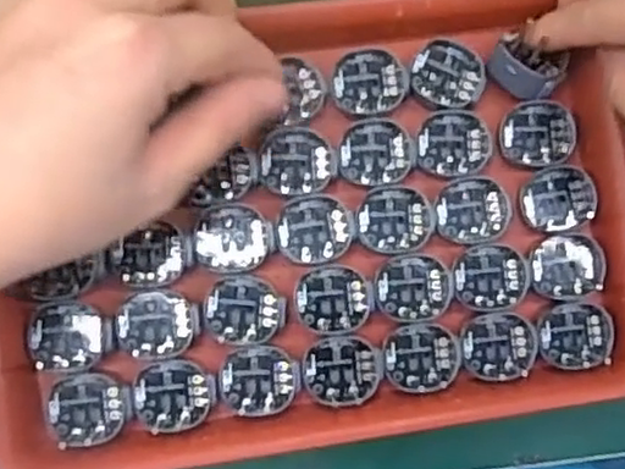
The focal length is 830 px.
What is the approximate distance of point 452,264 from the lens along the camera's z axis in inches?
12.01

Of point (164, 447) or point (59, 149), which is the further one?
point (164, 447)

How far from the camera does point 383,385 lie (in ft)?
0.994

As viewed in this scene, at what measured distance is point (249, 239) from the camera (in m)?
0.304

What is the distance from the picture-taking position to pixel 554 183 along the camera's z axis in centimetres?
30.9

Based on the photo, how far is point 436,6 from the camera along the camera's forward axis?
0.999 feet

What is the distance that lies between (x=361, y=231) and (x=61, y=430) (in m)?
0.127

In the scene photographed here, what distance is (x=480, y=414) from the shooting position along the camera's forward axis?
292 millimetres

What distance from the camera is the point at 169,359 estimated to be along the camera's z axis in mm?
300

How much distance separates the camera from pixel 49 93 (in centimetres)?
21.9

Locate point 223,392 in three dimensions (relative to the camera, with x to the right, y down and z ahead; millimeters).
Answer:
(-32, 57, 301)

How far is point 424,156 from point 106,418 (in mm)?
148

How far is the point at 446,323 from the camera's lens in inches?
11.97

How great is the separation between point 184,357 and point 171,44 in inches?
4.72

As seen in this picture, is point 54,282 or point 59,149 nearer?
point 59,149

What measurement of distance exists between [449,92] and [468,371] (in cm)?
10.5

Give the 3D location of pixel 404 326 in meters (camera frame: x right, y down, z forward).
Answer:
(0.034, 0.034, 0.303)

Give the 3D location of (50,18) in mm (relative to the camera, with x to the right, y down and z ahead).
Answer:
(-67, -55, 220)

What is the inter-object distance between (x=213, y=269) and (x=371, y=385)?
0.235ft

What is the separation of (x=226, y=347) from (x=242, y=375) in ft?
0.038
